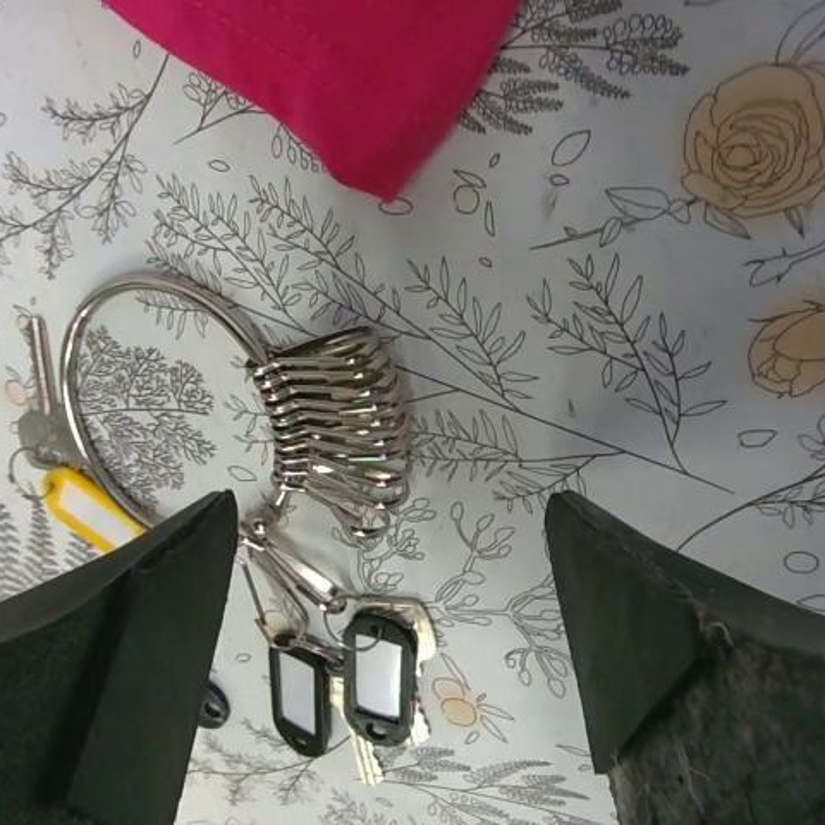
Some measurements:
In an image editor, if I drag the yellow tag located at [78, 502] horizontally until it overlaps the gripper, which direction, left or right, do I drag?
right

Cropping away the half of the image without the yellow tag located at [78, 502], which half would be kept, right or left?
left

